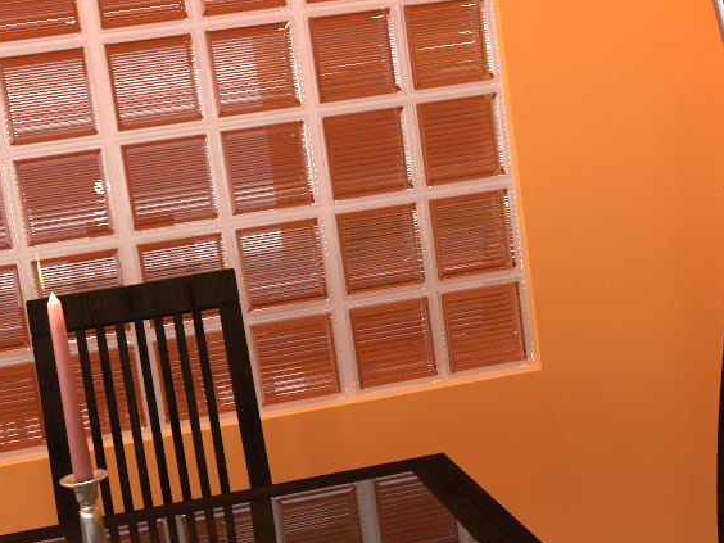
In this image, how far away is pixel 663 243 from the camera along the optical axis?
2.18 m

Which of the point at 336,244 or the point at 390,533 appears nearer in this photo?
the point at 390,533

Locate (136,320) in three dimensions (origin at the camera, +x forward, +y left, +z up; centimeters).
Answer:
(152, 30, -7)

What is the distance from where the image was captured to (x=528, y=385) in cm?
215

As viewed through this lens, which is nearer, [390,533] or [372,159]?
[390,533]

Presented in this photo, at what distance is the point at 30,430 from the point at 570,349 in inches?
39.5

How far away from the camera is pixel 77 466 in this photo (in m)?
0.92

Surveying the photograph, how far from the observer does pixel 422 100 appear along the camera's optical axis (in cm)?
207

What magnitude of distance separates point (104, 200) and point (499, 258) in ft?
2.40

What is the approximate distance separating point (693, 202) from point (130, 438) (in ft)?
3.74

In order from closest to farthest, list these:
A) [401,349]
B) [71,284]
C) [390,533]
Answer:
1. [390,533]
2. [71,284]
3. [401,349]

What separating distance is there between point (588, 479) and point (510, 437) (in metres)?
0.18

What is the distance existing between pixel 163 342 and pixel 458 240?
0.76 metres

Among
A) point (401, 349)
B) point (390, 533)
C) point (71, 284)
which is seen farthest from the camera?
point (401, 349)

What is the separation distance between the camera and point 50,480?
1988 mm

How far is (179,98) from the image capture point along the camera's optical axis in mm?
1989

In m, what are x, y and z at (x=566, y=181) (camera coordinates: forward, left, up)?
(2.13, -0.38, 0.17)

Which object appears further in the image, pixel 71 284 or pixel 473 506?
pixel 71 284

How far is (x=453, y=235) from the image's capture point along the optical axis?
212cm

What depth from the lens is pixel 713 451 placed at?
2.24 metres

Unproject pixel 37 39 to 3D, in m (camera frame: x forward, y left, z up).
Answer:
(1.93, 0.55, 0.40)

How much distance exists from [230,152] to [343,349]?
0.42 metres

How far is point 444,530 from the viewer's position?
3.53 ft
